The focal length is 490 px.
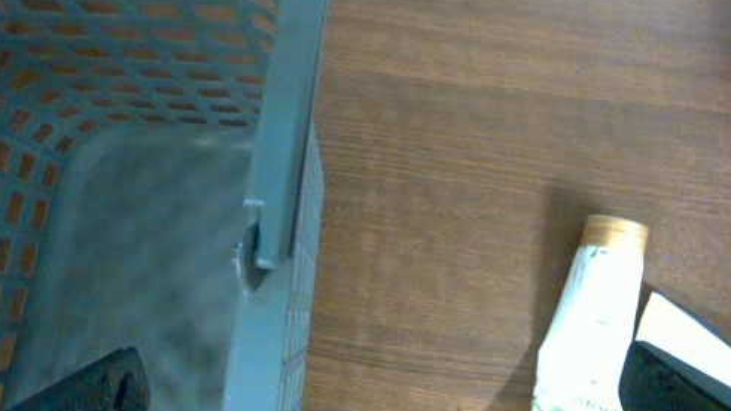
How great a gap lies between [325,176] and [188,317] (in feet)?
0.554

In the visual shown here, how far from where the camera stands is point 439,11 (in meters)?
0.487

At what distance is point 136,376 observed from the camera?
9.6 cm

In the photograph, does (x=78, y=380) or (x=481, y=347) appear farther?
(x=481, y=347)

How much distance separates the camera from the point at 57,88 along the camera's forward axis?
0.384 metres

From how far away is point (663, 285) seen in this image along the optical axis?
1.323 feet

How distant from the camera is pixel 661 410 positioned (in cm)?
7.9

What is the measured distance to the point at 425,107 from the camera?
463 mm

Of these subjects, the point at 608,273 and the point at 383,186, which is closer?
the point at 608,273

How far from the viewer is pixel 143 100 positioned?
39.4cm

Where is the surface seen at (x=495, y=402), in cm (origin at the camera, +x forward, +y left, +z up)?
(39.5, -10.7, -16.3)

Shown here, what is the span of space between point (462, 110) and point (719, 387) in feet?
1.333

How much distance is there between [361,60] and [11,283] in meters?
0.353

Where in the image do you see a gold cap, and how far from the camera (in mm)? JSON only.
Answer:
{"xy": [615, 233], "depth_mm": 377}

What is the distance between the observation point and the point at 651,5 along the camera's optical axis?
466 mm

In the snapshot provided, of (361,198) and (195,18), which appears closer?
(195,18)

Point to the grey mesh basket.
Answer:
(88, 157)

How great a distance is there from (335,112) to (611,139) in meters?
0.261

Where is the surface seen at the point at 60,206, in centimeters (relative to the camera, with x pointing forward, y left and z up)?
(42.2, 26.0, -0.1)
